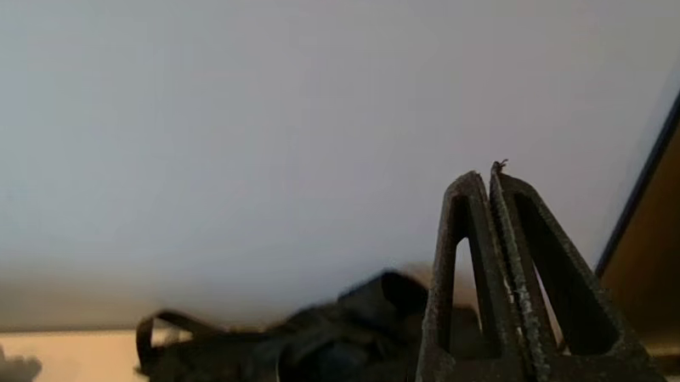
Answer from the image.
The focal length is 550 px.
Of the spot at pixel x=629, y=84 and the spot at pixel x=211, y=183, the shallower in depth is the spot at pixel x=629, y=84.
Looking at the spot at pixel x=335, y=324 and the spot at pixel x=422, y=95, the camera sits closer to the spot at pixel x=422, y=95.
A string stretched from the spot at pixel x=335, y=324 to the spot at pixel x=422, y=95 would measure 11.7 inches.
